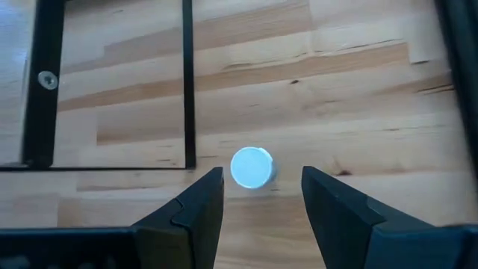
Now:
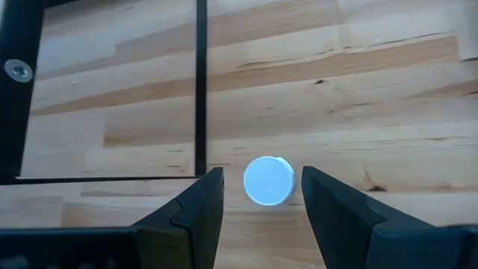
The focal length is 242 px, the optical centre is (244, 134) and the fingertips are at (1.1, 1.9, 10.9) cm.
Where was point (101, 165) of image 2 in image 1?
[95, 162]
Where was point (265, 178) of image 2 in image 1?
[248, 166]
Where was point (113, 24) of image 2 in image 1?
[103, 26]
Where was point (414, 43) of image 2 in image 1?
[375, 48]
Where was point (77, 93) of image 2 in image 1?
[67, 93]
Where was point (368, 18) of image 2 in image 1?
[337, 25]
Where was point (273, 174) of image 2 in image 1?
[255, 162]
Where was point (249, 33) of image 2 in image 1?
[232, 37]
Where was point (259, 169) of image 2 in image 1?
[243, 158]
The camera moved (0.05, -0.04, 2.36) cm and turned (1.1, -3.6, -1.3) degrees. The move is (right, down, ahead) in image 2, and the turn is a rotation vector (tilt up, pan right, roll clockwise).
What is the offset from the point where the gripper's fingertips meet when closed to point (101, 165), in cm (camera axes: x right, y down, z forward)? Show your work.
Same point in image 1: (95, 162)
Lens distortion: small
Corrected for the turn = (95, 162) rotated by (-1.1, 3.6, 1.3) degrees = (114, 163)
Disparity in x = 114 − 101 = 13 px
Pixels from centre = 114 − 244 = -130 px
Depth = (focal length × move right − pixels from centre × move ahead) / disparity = (242 × 0.05 − (-130) × 2.36) / 13 = (12.1 − (-306.8)) / 13 = 318.9 / 13 = 24.5 cm
Right of the camera = (x − centre x) × depth / focal length = (101 − 244) × 24.5 / 242 = -14.5 cm
Down from the camera = (y − centre y) × depth / focal length = (165 − 134) × 24.5 / 242 = 3.1 cm
Offset = (right, down, depth) − fingertips = (-14.5, 3.1, 24.5) − (1.1, 1.9, 10.9) = (-15.6, 1.2, 13.6) cm
If I closed now, would that point be between the fingertips? no
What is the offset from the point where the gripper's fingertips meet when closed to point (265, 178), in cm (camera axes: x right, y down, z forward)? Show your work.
Same point in image 1: (248, 166)
Lens distortion: small
Corrected for the turn = (248, 166) rotated by (-1.1, 3.6, 1.3) degrees = (262, 171)
Disparity in y = 171 − 178 = -7 px, too small to triangulate
Depth by eye ≈ 12.9 cm
Right of the camera = (x − centre x) × depth / focal length = (265 − 244) × 12.9 / 242 = 1.1 cm
Down from the camera = (y − centre y) × depth / focal length = (178 − 134) × 12.9 / 242 = 2.3 cm
Offset = (right, down, depth) − fingertips = (1.1, 2.3, 12.9) − (1.1, 1.9, 10.9) = (0.0, 0.4, 2.0) cm
If I closed now, would that point be between the fingertips? no
